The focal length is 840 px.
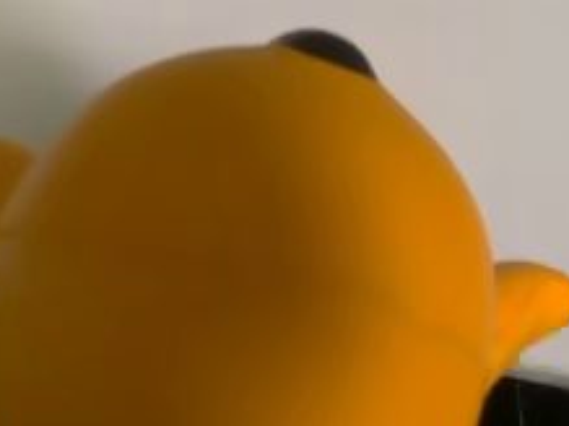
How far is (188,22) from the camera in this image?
26.3 centimetres

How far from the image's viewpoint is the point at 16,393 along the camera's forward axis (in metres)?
0.068

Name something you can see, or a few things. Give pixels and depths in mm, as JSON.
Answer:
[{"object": "orange toy", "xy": [240, 341], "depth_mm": 65}]

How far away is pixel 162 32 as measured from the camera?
0.261 metres

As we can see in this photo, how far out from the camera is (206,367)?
0.209 ft

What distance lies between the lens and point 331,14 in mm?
269

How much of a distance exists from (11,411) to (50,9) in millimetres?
216

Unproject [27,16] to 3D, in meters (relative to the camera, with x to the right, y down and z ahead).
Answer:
(-0.083, -0.063, 0.258)

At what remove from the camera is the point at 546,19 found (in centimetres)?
27.5

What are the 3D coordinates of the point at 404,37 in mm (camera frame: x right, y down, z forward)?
(37, -55, 267)

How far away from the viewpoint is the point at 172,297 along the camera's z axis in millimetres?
66

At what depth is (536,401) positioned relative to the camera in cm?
32.0
